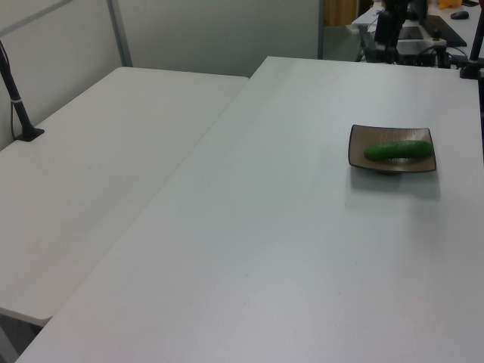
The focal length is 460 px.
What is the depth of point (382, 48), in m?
0.959
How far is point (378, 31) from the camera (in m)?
0.930
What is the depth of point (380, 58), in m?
0.975
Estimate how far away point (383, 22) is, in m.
0.917
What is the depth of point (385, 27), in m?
0.920
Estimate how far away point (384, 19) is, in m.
0.915
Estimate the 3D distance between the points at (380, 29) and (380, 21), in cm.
1.6
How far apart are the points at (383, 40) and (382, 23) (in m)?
0.034
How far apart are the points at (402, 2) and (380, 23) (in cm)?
5.8
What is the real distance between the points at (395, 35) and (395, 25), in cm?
9.0
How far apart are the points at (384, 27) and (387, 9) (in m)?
0.042
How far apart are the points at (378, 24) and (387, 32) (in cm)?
2.4
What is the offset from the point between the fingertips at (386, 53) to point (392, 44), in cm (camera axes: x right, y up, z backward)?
2.2, 2.6, -2.7
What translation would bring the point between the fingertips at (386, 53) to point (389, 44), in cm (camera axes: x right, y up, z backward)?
1.8, 2.7, -3.0
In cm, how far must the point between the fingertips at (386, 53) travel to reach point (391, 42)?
4.5
